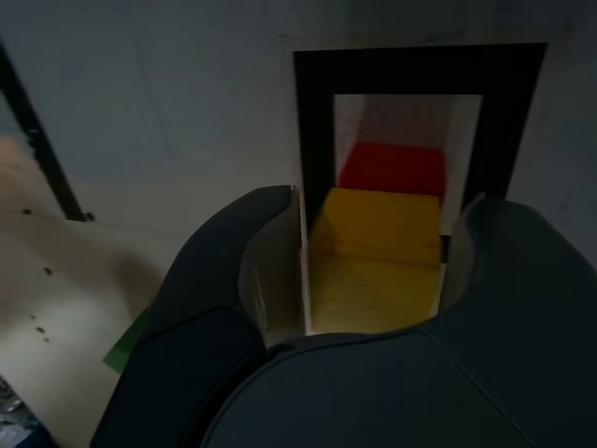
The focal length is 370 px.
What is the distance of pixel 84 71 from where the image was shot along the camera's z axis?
0.197 metres

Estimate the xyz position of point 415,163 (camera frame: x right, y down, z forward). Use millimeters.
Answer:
(51, -26, 153)

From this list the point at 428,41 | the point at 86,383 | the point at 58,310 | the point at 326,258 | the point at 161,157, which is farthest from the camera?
the point at 86,383

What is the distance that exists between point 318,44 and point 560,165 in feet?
0.373

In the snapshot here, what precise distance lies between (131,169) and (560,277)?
222mm

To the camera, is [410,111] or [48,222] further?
[48,222]

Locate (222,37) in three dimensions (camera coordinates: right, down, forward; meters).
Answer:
(-0.033, -0.085, 0.164)

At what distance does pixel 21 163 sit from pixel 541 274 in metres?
0.307

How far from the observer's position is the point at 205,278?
83 millimetres

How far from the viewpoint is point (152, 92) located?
19.1 centimetres

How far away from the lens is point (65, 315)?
35.9cm

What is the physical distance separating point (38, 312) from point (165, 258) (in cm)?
21.6

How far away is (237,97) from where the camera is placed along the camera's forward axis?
0.584 feet

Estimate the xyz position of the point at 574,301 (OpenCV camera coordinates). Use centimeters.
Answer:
(5.1, 1.4, 6.6)

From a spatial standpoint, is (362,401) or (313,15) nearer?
(362,401)

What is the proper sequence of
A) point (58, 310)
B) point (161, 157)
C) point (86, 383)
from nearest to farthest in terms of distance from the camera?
point (161, 157) → point (58, 310) → point (86, 383)

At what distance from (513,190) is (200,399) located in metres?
0.159

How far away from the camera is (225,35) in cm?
16.4

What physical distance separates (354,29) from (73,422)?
0.647 meters

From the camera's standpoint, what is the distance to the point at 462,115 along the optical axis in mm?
152

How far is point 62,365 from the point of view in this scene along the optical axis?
432mm

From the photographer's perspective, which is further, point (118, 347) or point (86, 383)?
point (86, 383)

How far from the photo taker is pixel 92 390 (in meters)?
0.446
